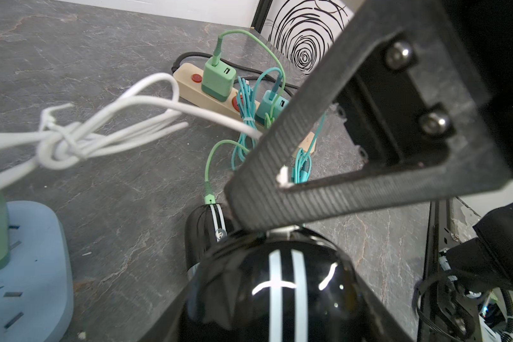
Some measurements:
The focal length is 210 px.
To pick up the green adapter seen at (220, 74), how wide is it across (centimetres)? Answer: 4.5
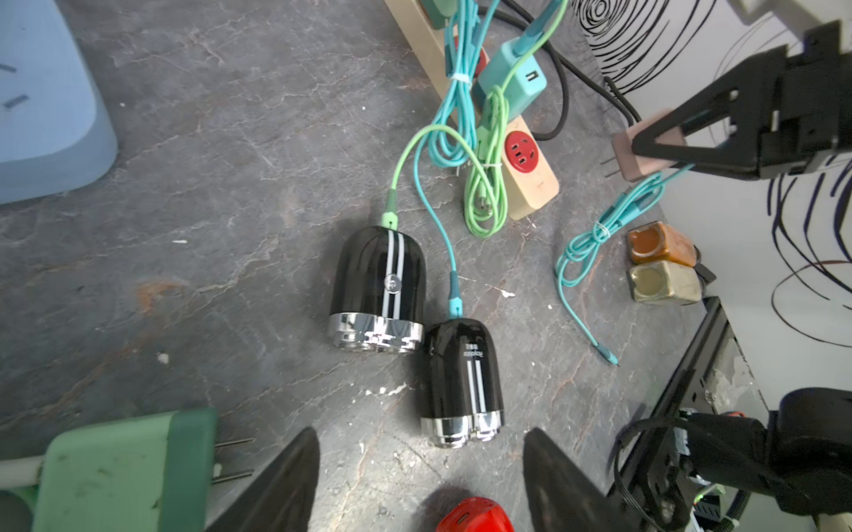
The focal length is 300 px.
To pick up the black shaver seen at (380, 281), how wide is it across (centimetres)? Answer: 5.3
